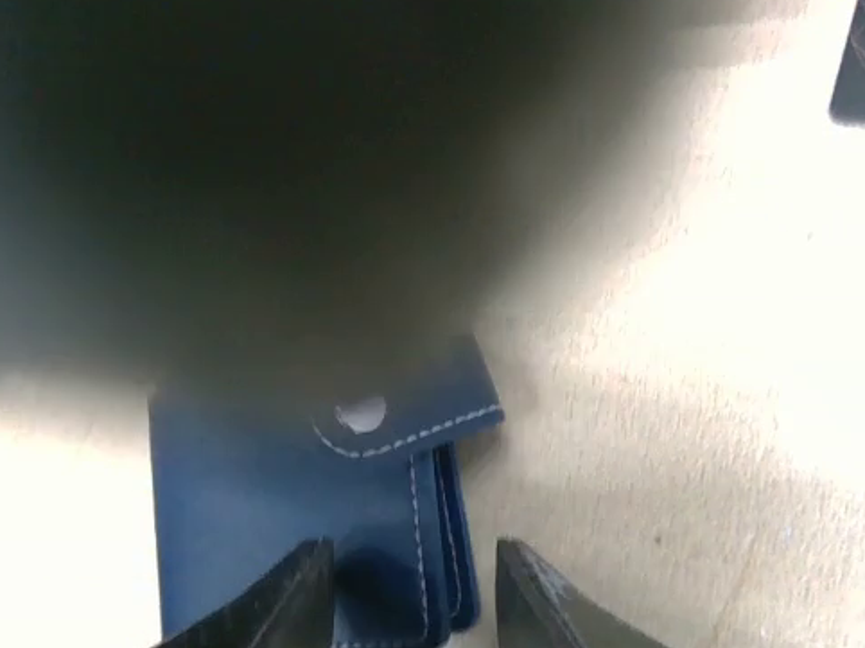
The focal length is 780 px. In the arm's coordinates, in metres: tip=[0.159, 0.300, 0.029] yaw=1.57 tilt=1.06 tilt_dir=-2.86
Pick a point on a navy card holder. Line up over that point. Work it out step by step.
Navy card holder: pixel (345, 476)
Where the gripper would land: (418, 552)
Gap right in the image ≈ -0.016 m
Gap up in the image ≈ 0.015 m
Image right, in the arm's axes = (cos(yaw), sin(yaw)) = (cos(1.57), sin(1.57)) = (0.001, 1.000)
Image up, in the arm's axes = (-sin(yaw), cos(yaw)) = (-1.000, 0.001)
Move = gap right × image right + gap up × image up = -0.016 × (0.001, 1.000) + 0.015 × (-1.000, 0.001) = (-0.015, -0.016) m
New position = tip + move = (0.159, 0.300) + (-0.015, -0.016) = (0.144, 0.284) m
Distance to move = √((-0.015)² + (-0.016)²) = 0.022 m
Already lined up (within 0.02 m)? 0.022 ≥ 0.02, so no
